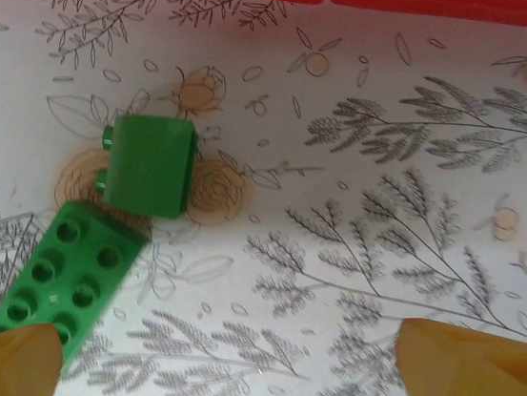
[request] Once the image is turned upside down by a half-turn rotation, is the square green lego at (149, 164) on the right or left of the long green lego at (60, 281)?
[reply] left
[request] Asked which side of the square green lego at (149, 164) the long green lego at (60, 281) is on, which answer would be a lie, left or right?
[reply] right
